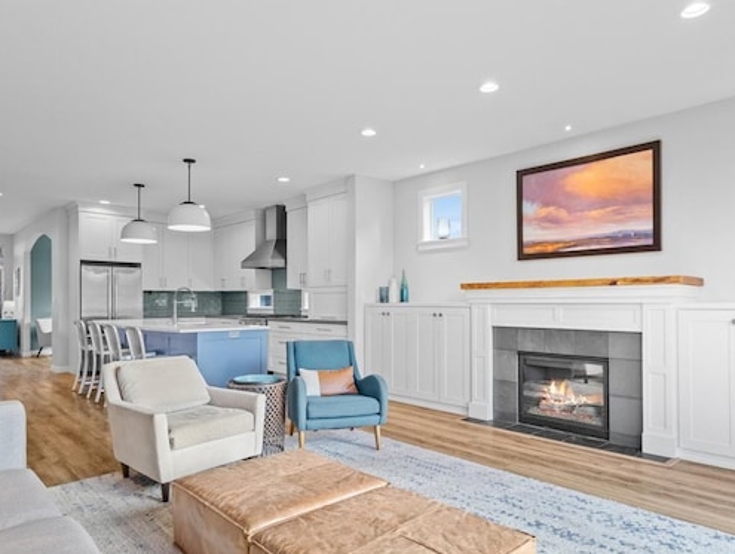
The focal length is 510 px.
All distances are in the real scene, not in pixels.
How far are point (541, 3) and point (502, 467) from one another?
2.87 meters

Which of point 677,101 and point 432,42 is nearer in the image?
point 432,42

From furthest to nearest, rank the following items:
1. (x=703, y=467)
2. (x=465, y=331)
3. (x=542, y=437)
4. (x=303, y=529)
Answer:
(x=465, y=331) > (x=542, y=437) > (x=703, y=467) > (x=303, y=529)

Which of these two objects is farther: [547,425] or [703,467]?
[547,425]

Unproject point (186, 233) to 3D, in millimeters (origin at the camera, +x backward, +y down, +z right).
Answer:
(-9139, -752, -3209)

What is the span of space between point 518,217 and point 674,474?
108 inches

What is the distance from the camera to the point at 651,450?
3894 millimetres

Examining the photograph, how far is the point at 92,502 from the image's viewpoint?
2910mm

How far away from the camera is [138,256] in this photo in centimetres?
835

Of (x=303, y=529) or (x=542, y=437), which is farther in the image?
(x=542, y=437)

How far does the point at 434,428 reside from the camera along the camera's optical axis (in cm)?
466

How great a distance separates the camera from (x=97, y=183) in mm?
6650

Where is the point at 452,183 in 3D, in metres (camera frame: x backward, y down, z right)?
(-5.97, -1.07, 0.97)

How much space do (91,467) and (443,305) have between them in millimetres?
3499

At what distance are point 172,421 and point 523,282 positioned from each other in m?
3.23

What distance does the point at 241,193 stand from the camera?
7.40 meters

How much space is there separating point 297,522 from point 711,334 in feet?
10.9

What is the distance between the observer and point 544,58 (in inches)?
132

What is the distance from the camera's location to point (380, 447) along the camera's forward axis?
401cm

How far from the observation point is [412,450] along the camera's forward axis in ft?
13.0

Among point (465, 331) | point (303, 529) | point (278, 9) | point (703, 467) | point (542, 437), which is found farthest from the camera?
point (465, 331)

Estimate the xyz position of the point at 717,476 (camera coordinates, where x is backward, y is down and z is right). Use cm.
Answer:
(-342, 134, 235)

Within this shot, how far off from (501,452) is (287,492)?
2.30m
